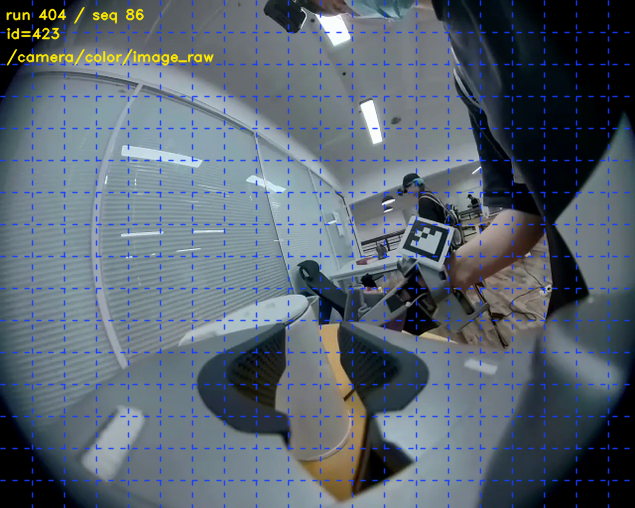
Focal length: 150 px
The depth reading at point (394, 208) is 4.28 meters.
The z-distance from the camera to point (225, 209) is 0.80 meters.
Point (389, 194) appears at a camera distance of 3.71 meters.
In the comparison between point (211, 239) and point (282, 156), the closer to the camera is point (211, 239).
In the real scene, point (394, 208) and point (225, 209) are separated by 4.69 meters, point to point.
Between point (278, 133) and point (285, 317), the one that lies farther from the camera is point (278, 133).
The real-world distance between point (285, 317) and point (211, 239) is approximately 0.76 meters.
